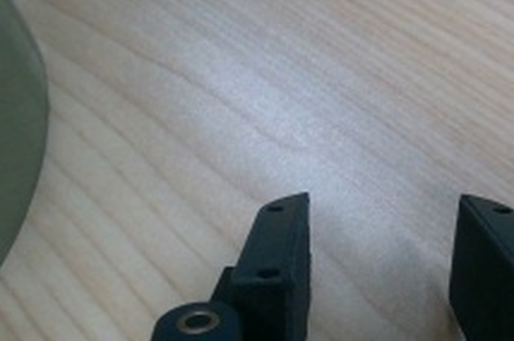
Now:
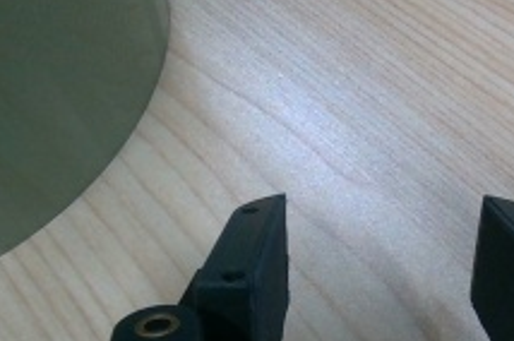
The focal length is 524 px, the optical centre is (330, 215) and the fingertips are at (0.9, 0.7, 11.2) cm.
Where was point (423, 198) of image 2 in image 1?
[363, 159]
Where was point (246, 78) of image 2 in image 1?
[168, 47]
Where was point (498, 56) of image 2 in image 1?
[436, 7]
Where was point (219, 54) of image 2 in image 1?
[140, 24]
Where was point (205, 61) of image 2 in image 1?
[124, 32]
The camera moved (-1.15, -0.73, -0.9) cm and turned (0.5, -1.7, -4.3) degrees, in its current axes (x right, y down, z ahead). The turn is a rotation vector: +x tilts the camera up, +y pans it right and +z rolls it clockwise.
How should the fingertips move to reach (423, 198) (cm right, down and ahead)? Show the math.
Same point in image 1: (363, 159)
Lens distortion: small
Corrected for the turn = (363, 159) rotated by (-0.5, 1.7, 4.3) degrees = (383, 167)
Shift in x = 383 - 423 = -40 px
Pixels from centre = 383 - 330 = 53 px
Depth = (focal length * move right - pixels from centre * move ahead) / shift = (524 * (-1.15) - 53 * (-0.9)) / (-40) = (-602.6 - (-47.7)) / (-40) = -554.9 / (-40) = 13.9 cm
Right of the camera = (x - centre x) * depth / focal length = (423 - 330) * 13.9 / 524 = 2.5 cm
Down from the camera = (y - centre y) * depth / focal length = (198 - 215) * 13.9 / 524 = -0.5 cm
Offset = (right, down, depth) - fingertips = (2.5, -0.5, 13.9) - (0.9, 0.7, 11.2) = (1.6, -1.2, 2.7) cm
Between the fingers? no
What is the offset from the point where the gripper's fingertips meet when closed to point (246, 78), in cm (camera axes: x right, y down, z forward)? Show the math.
Same point in image 1: (168, 47)
Lens distortion: small
Corrected for the turn = (168, 47) rotated by (-0.5, 1.7, 4.3) degrees = (198, 42)
Shift in x = 198 - 246 = -48 px
Pixels from centre = 198 - 330 = -132 px
Depth = (focal length * move right - pixels from centre * move ahead) / shift = (524 * (-1.15) - (-132) * (-0.9)) / (-48) = (-602.6 - 118.8) / (-48) = -721.4 / (-48) = 15.0 cm
Right of the camera = (x - centre x) * depth / focal length = (246 - 330) * 15.0 / 524 = -2.4 cm
Down from the camera = (y - centre y) * depth / focal length = (78 - 215) * 15.0 / 524 = -3.9 cm
Offset = (right, down, depth) - fingertips = (-2.4, -3.9, 15.0) - (0.9, 0.7, 11.2) = (-3.3, -4.6, 3.8) cm
Between the fingers? no
